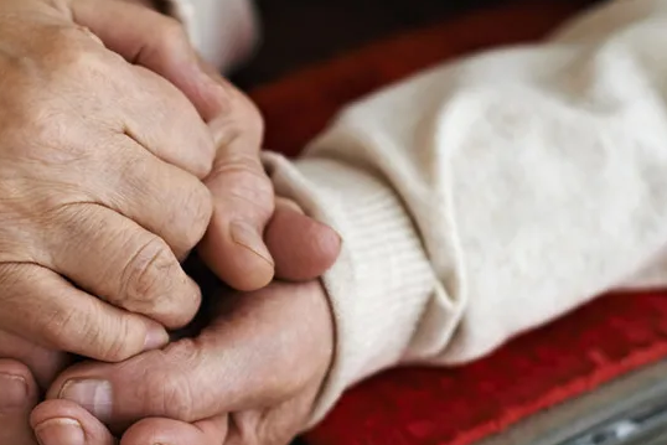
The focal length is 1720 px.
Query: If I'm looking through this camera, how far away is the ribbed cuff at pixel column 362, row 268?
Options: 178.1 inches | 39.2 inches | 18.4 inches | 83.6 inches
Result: 18.4 inches
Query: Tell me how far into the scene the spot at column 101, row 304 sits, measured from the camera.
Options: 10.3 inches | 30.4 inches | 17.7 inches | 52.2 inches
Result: 17.7 inches
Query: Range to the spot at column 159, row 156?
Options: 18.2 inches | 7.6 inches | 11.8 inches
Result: 18.2 inches
